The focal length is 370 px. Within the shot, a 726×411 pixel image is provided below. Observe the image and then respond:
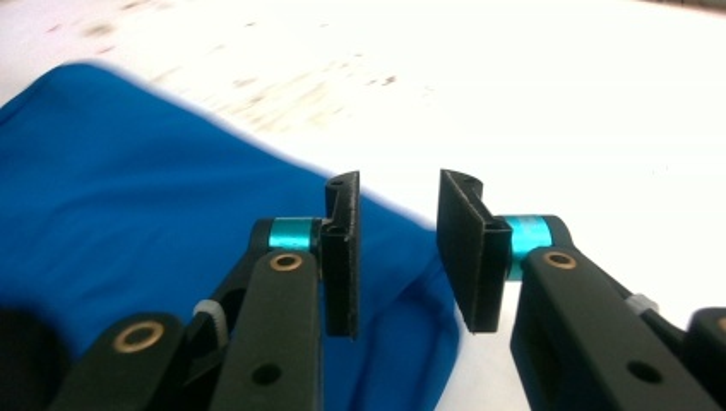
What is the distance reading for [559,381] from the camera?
0.062 metres

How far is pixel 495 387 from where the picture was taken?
14.0cm

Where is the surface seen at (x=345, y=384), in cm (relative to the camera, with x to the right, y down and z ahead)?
(-0.6, 6.6, 13.6)

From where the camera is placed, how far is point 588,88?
0.276 m

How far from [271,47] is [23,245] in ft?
0.788

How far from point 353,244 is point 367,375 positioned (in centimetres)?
7.8

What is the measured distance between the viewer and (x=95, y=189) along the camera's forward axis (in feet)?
0.719

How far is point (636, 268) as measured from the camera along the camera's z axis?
173mm

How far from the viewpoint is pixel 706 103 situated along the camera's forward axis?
258 millimetres

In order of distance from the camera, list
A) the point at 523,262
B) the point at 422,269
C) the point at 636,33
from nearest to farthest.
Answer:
the point at 523,262 → the point at 422,269 → the point at 636,33

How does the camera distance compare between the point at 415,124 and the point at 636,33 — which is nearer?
the point at 415,124

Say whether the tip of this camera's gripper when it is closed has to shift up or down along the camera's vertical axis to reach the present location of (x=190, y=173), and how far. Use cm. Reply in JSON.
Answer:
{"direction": "up", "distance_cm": 2.5}

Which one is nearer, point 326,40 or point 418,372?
point 418,372

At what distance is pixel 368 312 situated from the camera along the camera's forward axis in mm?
162

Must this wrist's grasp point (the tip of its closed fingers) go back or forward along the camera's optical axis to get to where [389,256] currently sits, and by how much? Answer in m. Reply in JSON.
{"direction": "forward", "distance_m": 0.064}

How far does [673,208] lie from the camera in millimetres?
197

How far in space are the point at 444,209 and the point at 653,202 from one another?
6.16 inches

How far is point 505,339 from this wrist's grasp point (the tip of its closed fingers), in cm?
8.1

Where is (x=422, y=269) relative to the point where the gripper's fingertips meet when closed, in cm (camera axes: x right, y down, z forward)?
(1.9, 2.3, 5.9)

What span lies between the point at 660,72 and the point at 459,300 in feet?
1.013

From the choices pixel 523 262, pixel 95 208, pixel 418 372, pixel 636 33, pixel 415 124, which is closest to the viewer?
pixel 523 262

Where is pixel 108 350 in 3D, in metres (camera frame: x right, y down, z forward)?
(-0.036, 0.021, 0.053)

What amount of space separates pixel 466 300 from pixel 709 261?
0.529 feet

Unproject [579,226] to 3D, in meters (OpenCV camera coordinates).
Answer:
(0.112, 0.011, 0.191)

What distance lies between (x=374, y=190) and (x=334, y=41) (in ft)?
0.642

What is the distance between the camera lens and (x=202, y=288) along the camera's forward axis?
17.7 centimetres

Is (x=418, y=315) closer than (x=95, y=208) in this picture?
Yes
